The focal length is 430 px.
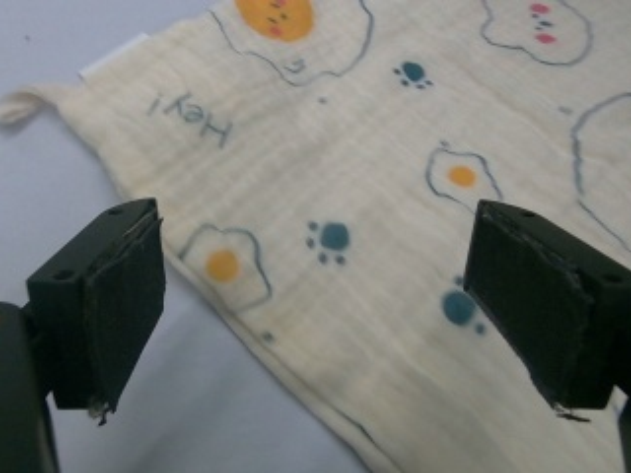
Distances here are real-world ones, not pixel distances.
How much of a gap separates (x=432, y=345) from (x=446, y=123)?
88 millimetres

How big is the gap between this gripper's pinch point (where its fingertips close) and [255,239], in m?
0.039

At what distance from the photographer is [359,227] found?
5.84 inches

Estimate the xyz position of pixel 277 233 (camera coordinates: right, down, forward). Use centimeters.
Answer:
(-1.3, -0.1, 14.5)

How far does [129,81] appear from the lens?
0.542ft

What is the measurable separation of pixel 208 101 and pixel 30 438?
14.1cm

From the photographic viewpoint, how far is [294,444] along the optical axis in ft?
0.383

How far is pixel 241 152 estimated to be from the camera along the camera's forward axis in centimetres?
15.7

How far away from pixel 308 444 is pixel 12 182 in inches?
5.15

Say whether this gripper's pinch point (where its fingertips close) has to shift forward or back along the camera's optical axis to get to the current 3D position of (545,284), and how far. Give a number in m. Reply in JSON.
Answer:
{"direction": "back", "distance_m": 0.025}

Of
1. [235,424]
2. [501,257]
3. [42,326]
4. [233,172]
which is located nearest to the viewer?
[42,326]

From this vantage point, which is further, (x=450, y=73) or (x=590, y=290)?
(x=450, y=73)

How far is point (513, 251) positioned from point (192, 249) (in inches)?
3.67

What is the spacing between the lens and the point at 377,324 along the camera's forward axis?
0.439 ft

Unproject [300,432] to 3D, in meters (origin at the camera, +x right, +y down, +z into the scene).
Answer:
(-0.004, 0.055, 0.119)

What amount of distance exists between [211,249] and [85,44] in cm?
11.2

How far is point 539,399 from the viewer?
0.130 m

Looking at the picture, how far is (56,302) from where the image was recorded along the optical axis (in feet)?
0.214

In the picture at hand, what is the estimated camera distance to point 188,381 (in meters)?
0.120

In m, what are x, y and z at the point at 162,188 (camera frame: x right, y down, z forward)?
(-0.053, -0.017, 0.146)

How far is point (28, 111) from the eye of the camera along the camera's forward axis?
156 mm

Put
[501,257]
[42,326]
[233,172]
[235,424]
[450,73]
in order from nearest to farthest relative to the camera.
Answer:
[42,326], [501,257], [235,424], [233,172], [450,73]

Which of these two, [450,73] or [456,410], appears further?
[450,73]

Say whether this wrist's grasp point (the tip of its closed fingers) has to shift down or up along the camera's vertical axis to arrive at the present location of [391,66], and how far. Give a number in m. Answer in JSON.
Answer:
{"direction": "up", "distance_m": 0.068}

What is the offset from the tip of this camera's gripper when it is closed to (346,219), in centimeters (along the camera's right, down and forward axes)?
(1.3, -0.1, 4.2)

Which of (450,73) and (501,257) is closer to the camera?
(501,257)

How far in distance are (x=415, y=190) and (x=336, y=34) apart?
0.276 ft
